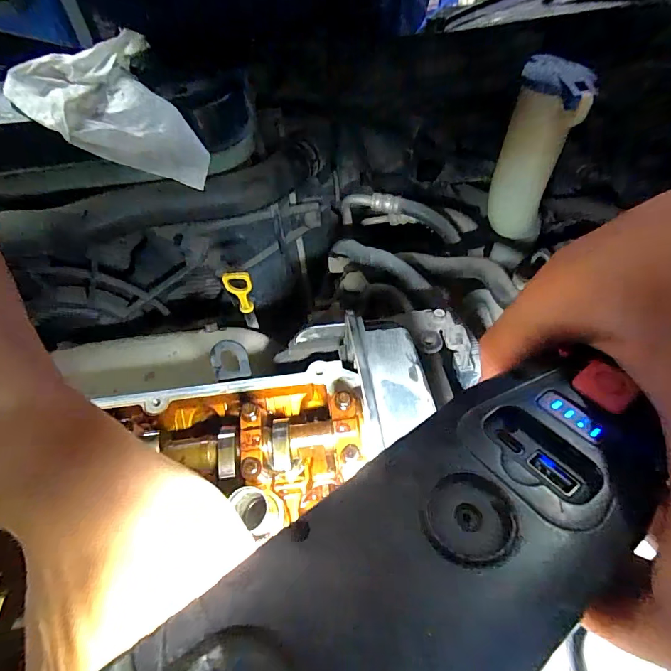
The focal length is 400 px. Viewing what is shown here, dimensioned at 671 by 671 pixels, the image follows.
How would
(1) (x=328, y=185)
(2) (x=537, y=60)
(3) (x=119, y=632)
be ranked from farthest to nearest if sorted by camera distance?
(1) (x=328, y=185), (2) (x=537, y=60), (3) (x=119, y=632)

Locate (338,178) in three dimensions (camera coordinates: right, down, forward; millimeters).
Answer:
(4, -208, 535)

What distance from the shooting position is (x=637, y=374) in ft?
0.36

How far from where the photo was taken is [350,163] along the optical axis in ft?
1.72

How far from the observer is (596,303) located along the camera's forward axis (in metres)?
0.12

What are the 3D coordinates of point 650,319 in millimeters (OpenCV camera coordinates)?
(85, -4, 110)

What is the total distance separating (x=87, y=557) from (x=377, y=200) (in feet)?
1.39

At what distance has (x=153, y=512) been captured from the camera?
170mm

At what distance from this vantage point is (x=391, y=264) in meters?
0.43

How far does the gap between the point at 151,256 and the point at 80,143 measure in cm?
23.5

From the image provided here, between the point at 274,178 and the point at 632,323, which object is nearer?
the point at 632,323

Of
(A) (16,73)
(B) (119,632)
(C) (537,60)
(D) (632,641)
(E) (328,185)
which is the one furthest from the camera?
(E) (328,185)

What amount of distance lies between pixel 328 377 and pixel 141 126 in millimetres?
269

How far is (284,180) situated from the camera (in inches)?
17.25

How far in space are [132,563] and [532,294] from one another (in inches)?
7.12

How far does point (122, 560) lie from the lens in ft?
0.51

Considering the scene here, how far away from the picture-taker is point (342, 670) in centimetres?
8.9

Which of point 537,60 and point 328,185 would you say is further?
point 328,185

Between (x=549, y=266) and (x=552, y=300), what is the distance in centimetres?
1.3

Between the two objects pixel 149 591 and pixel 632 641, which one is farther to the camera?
pixel 149 591

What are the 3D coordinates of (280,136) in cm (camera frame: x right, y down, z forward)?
(-6.6, -23.6, 48.1)

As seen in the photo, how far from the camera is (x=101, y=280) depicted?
524 mm

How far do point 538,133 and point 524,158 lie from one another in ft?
0.07
